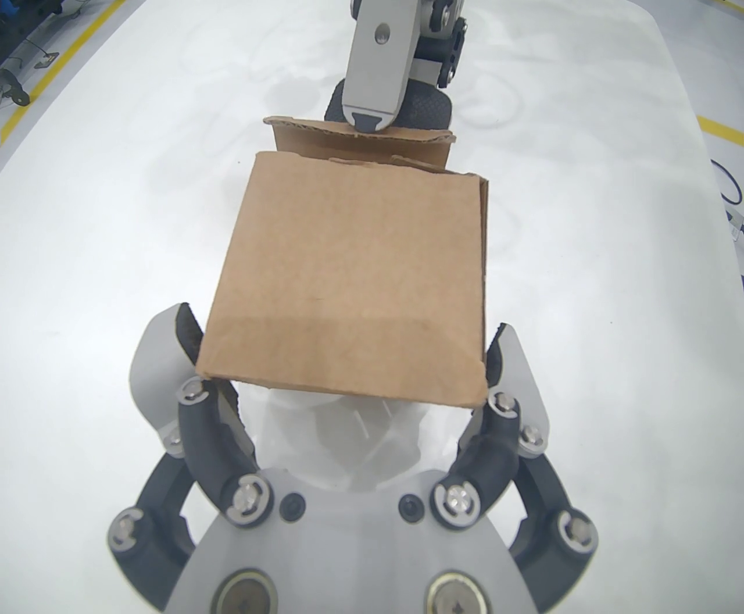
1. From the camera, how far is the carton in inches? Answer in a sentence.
The depth is 3 inches.
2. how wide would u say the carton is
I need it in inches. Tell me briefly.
Approximately 3 inches.
